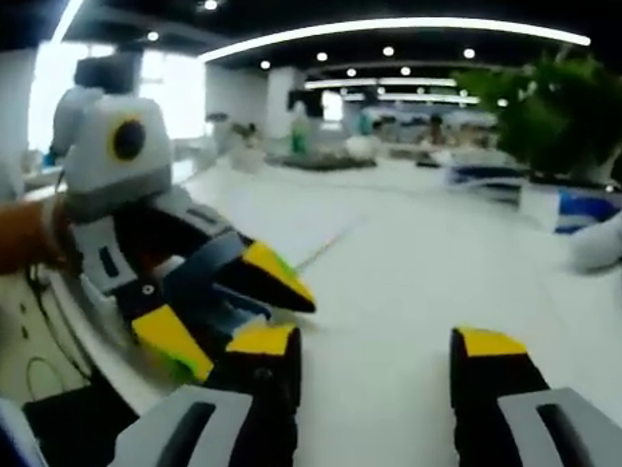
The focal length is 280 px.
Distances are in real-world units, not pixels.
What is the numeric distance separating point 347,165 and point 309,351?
0.704 metres

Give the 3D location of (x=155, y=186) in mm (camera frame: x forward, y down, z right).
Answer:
(168, -27, -105)

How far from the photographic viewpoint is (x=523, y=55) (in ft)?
11.195

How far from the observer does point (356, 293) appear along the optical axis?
0.179m

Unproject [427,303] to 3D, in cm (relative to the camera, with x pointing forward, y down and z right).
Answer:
(16.0, 4.4, 6.9)

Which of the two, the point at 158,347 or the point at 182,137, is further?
the point at 182,137

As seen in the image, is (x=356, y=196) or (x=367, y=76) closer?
(x=356, y=196)

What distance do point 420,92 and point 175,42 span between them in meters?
4.781

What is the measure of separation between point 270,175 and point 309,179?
0.119 metres

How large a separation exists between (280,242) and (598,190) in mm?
377

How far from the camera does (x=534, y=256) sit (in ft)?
0.650

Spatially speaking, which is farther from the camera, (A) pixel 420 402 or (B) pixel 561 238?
(B) pixel 561 238

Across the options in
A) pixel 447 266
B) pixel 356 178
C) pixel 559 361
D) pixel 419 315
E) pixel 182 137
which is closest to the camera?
pixel 559 361

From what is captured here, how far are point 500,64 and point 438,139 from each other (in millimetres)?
2622

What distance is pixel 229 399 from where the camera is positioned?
69 mm

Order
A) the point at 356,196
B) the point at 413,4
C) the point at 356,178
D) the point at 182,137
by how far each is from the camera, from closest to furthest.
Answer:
the point at 356,196 → the point at 356,178 → the point at 413,4 → the point at 182,137

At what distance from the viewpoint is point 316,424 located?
3.52 inches

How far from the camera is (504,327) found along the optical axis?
125mm

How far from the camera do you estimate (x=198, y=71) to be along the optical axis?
4.505m

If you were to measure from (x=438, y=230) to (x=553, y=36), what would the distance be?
4.547m

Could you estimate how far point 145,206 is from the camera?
0.161 meters

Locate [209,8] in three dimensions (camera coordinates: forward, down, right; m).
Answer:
(2.990, -3.113, -1.704)

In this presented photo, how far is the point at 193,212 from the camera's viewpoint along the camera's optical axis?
0.172 metres
